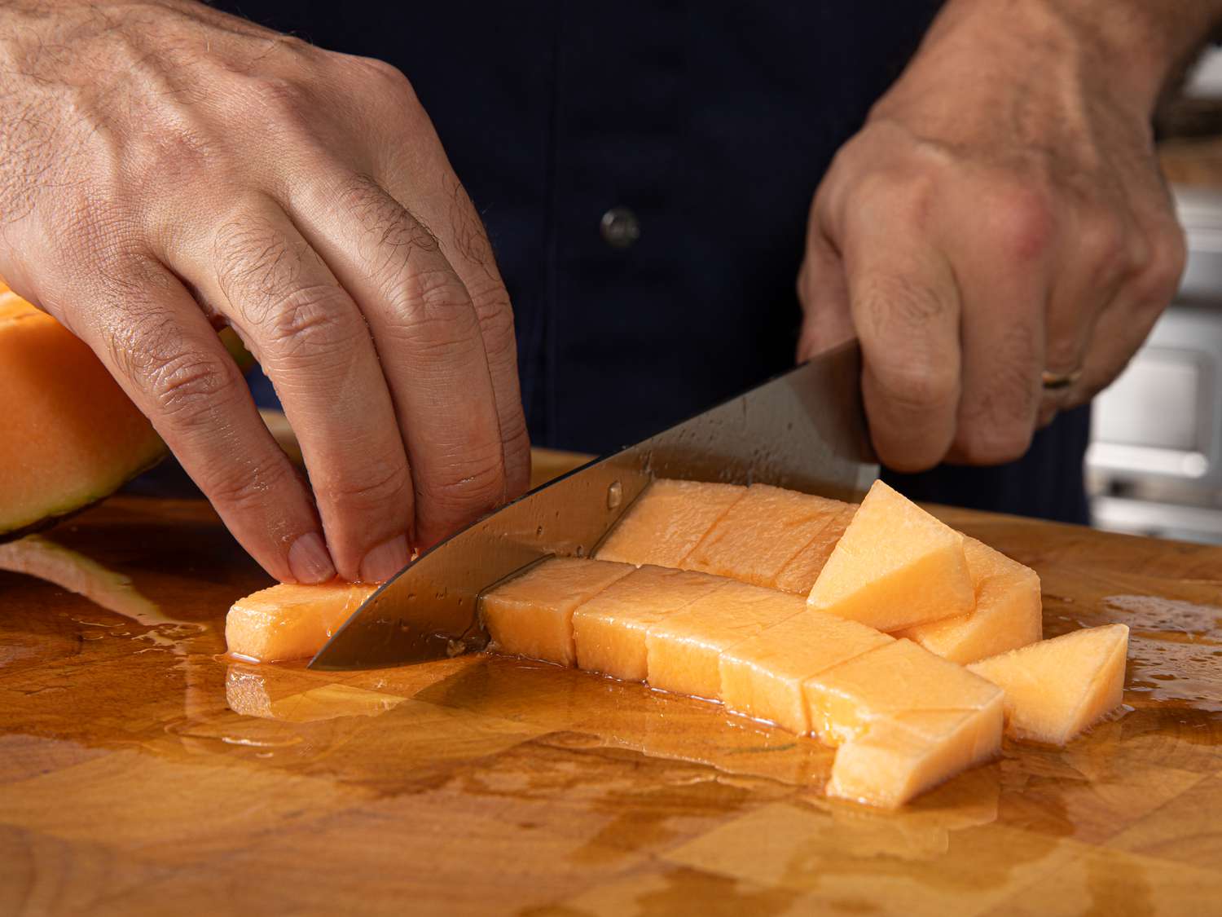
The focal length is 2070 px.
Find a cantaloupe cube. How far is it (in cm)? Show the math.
Pixel: (891, 691)
Edge pixels: (808, 701), (996, 686)
Span in the image = √((996 - 808)² + (701 - 686)²) = 189 px
Real span ≈ 3.7 cm
Depth = focal length × real span / span in the image = 2070 × 3.7 / 189 = 40.5 cm
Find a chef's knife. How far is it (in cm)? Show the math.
Pixel: (604, 489)
Edge pixels: (310, 665), (858, 391)
Span in the image = √((858 - 310)² + (665 - 391)²) = 613 px
Real span ≈ 14.3 cm
Depth = focal length × real span / span in the image = 2070 × 14.3 / 613 = 48.3 cm
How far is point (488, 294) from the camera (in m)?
0.462
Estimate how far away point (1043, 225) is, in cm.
56.9
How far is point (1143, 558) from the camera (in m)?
0.533
